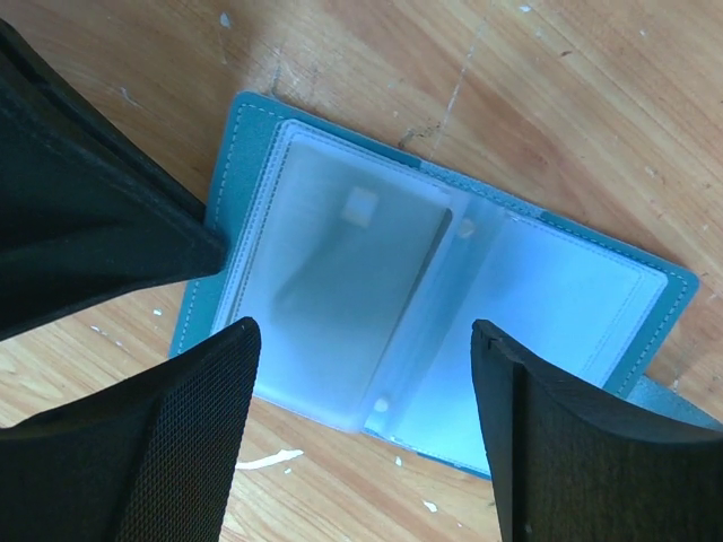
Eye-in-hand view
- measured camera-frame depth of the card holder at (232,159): 15.0 centimeters.
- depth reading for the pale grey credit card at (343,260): 15.9 centimeters.
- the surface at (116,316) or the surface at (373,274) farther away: The surface at (116,316).
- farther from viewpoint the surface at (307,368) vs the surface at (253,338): The surface at (307,368).
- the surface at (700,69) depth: 13.9 centimeters.
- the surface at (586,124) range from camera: 14.7 centimeters.
